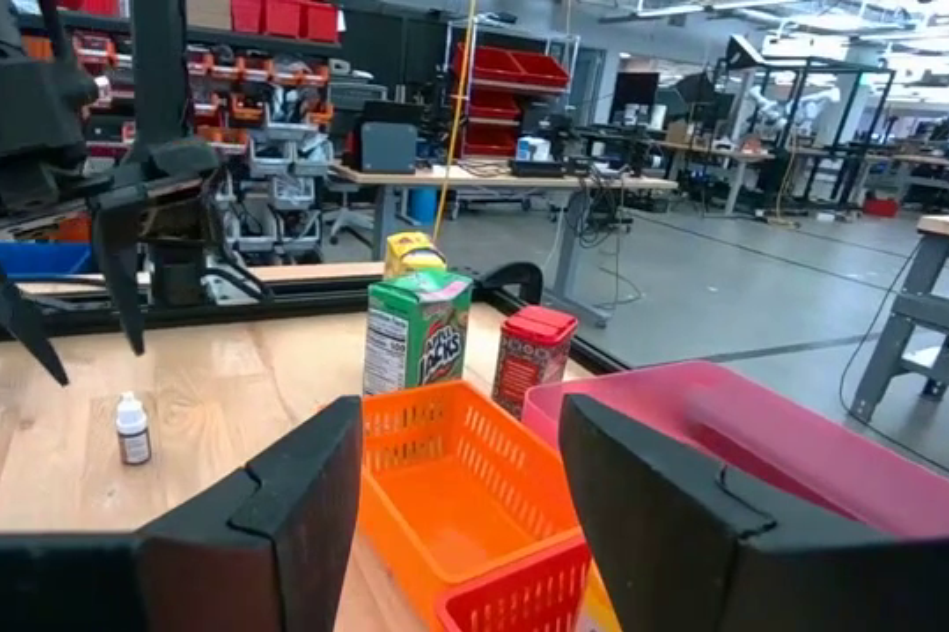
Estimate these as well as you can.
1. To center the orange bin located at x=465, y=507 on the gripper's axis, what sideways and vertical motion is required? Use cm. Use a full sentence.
To line the gripper up with the orange bin located at x=465, y=507 in its own frame, it should move 2.8 centimeters to the right and 18.2 centimeters down.
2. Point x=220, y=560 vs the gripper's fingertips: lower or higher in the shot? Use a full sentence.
In the shot, point x=220, y=560 appears lower than the gripper's fingertips.
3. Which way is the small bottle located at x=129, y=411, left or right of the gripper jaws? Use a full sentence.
From the hand's current position, the small bottle located at x=129, y=411 is to the left.
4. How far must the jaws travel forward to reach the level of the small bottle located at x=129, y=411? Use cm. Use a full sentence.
The fingertips would draw even with the small bottle located at x=129, y=411 after a forward move of 22.5 centimeters.
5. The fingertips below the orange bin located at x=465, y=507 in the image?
No.
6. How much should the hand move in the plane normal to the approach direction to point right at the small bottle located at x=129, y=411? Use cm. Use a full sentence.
To center the small bottle located at x=129, y=411 on the tool axis, the gripper moves 18.8 centimeters to the left and 12.8 centimeters down.
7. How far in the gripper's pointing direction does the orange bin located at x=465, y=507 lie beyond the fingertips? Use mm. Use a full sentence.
Along where the gripper points, the separation between its tips and the orange bin located at x=465, y=507 is 199 millimeters.
